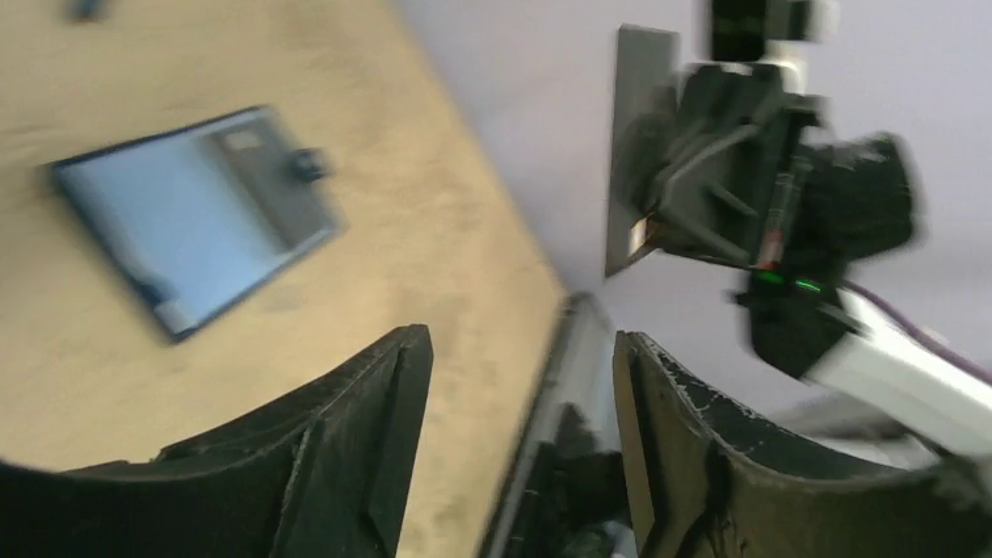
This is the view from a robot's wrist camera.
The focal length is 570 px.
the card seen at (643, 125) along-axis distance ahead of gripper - 0.074 meters
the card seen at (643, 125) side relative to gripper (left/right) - right
